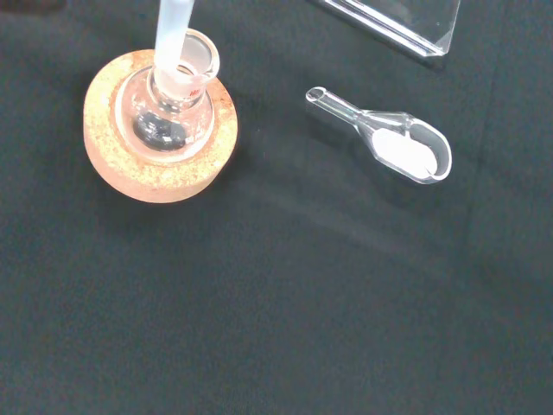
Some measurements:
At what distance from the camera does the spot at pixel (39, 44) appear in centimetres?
29.4 cm
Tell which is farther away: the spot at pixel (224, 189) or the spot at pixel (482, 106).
the spot at pixel (482, 106)
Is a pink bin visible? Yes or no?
no
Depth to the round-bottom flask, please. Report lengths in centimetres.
26.3 cm
